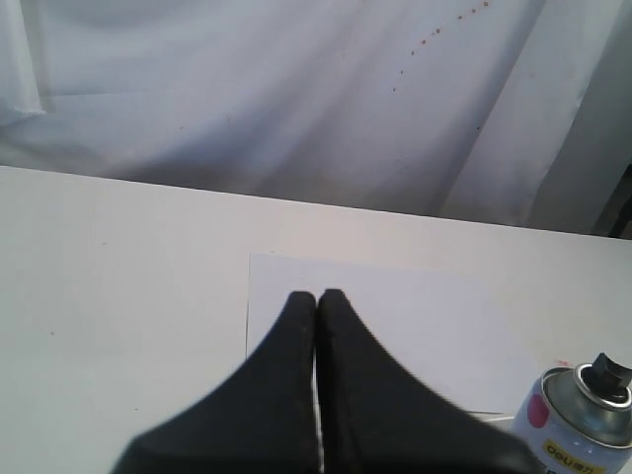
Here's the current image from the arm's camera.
[request] Robot: what's my move to the spray can at (574, 420) in my own frame, on all axes? Answer in a sentence.
[reply] You'd move 15 cm to the right, 15 cm down and 13 cm forward.
